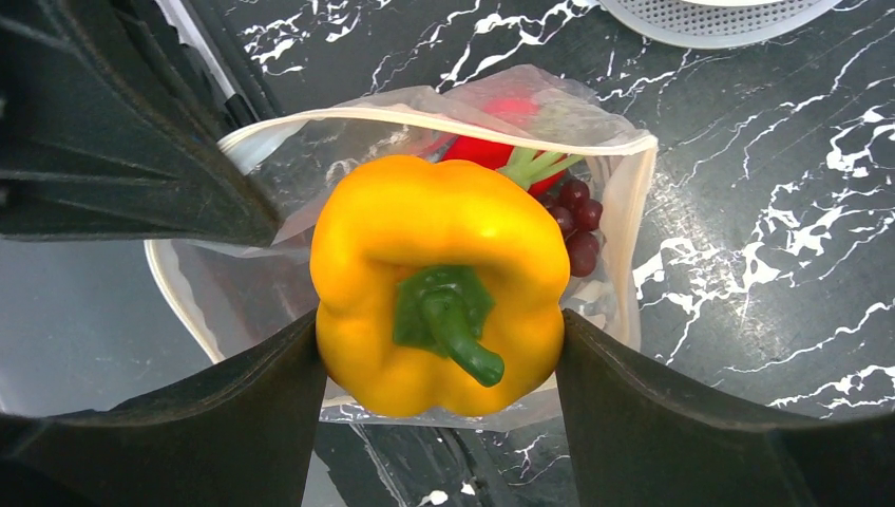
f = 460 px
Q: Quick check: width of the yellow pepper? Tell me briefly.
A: Side to side, the width of the yellow pepper is about 2.5 in.
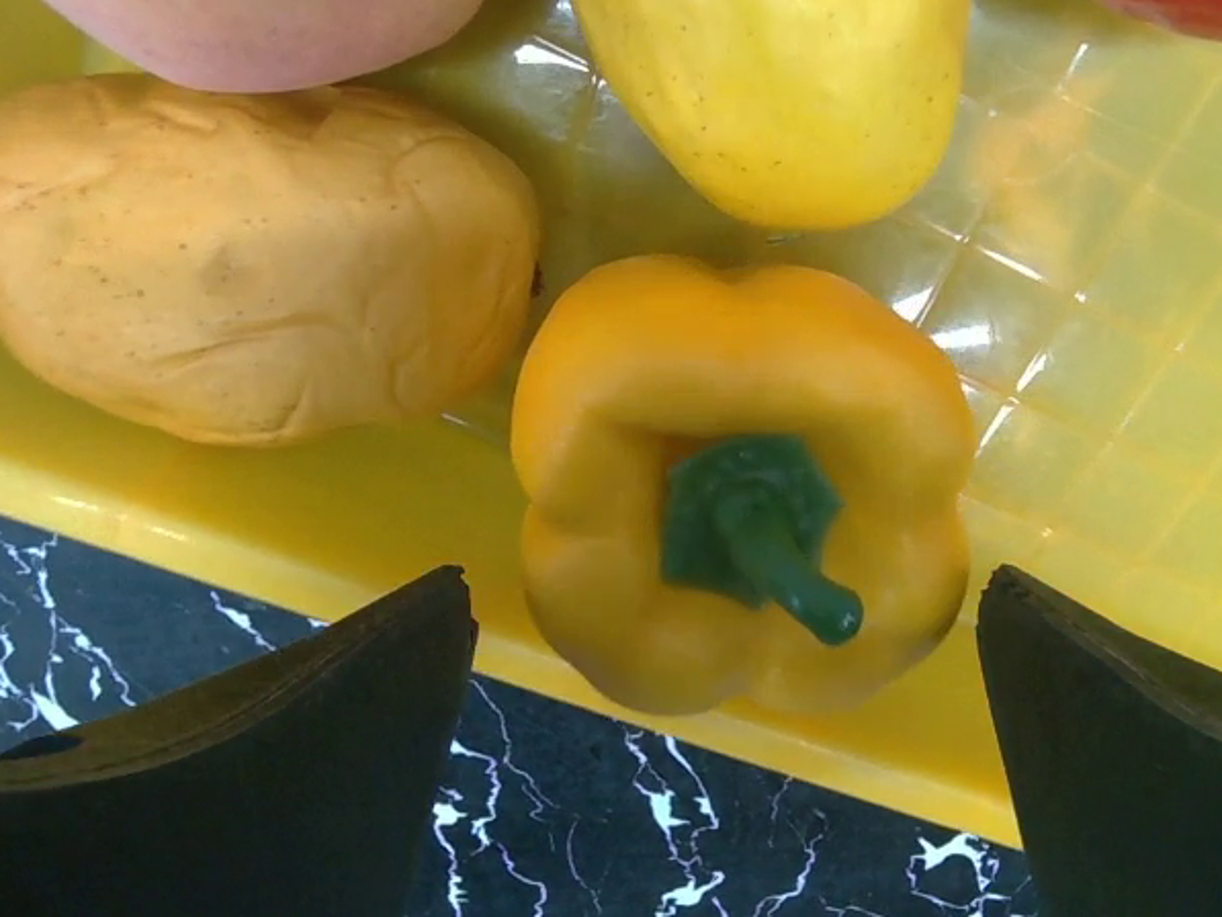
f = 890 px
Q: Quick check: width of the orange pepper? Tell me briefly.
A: Side to side, the width of the orange pepper is about 2.5 in.
